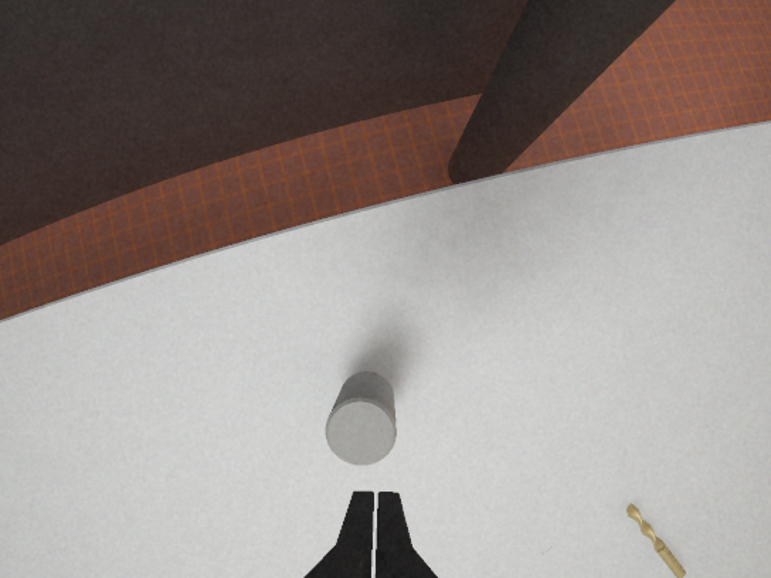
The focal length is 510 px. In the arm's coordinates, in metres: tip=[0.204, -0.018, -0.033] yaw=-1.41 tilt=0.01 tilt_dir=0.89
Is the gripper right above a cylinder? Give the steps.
Cylinder: at (363, 420)
Where the gripper would land: (378, 444)
Offset right in the picture ≈ -0.006 m
Offset up in the picture ≈ 0.010 m
Picture right, in the arm's axes = (cos(yaw), sin(yaw)) = (cos(-1.41), sin(-1.41)) = (0.160, -0.987)
Picture up, in the arm's axes = (-sin(yaw), cos(yaw)) = (0.987, 0.160)
Move = offset right × picture right + offset up × picture up = -0.006 × (0.160, -0.987) + 0.010 × (0.987, 0.160) = (0.009, 0.008) m
Goal = tip + move = (0.204, -0.018) + (0.009, 0.008) = (0.213, -0.010) m
Length of the move = √(0.009² + 0.008²) = 0.012 m
Lined up (within 0.02 m)? 0.012 < 0.02, so yes
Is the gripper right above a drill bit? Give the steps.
Drill bit: at (656, 543)
Where the gripper would land: (378, 444)
Offset right in the picture ≈ 0.172 m
Offset up in the picture ≈ -0.088 m
Picture right, in the arm's axes = (cos(yaw), sin(yaw)) = (cos(-1.41), sin(-1.41)) = (0.160, -0.987)
Picture up, in the arm's axes = (-sin(yaw), cos(yaw)) = (0.987, 0.160)
Move = offset right × picture right + offset up × picture up = 0.172 × (0.160, -0.987) + (-0.088) × (0.987, 0.160) = (-0.059, -0.184) m
Goal = tip + move = (0.204, -0.018) + (-0.059, -0.184) = (0.145, -0.202) m
Length of the move = √((-0.059)² + (-0.184)²) = 0.193 m
Lined up (within 0.02 m)? 0.193 ≥ 0.02, so no
